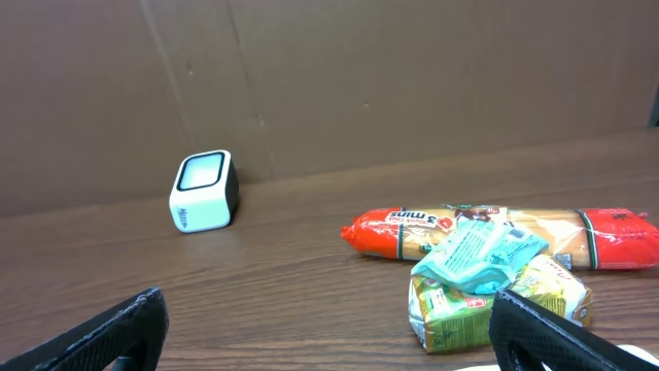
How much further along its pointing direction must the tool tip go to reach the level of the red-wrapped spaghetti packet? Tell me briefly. Roughly 7.3 inches.
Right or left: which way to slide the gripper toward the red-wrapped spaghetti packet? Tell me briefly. I'm going with right.
